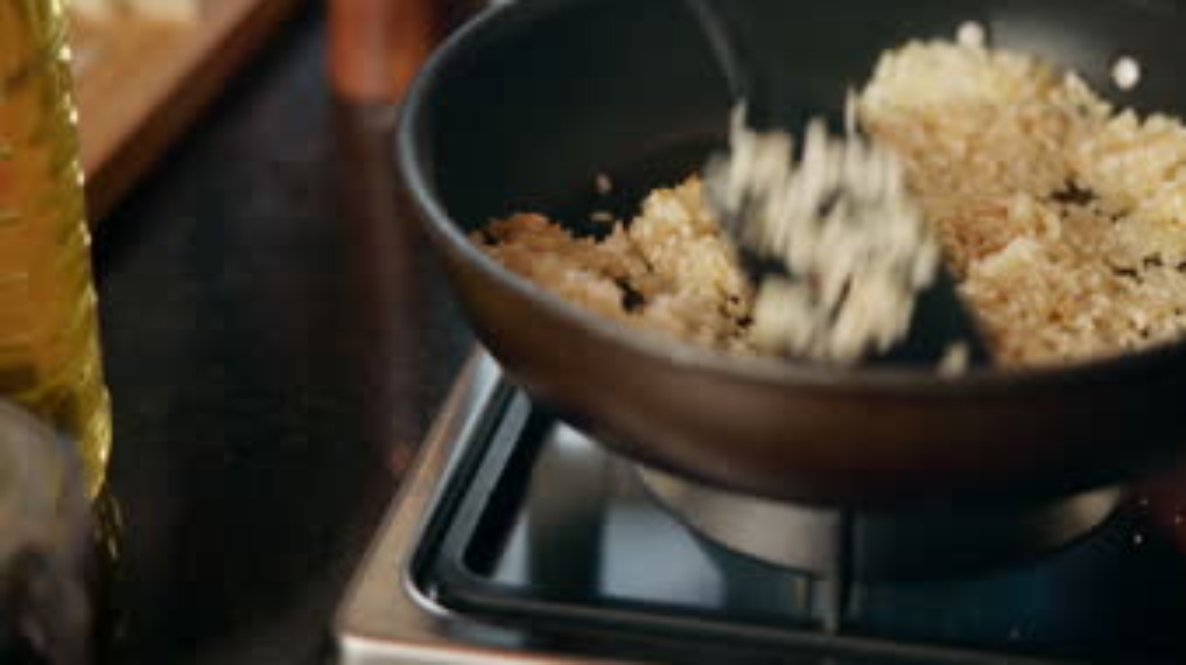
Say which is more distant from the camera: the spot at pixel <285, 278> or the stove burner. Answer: The spot at pixel <285, 278>.
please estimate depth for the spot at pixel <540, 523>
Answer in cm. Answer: ~76.1 cm.
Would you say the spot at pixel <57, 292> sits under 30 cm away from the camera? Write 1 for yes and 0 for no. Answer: 0
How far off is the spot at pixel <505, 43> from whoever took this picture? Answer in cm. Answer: ~80.3 cm.
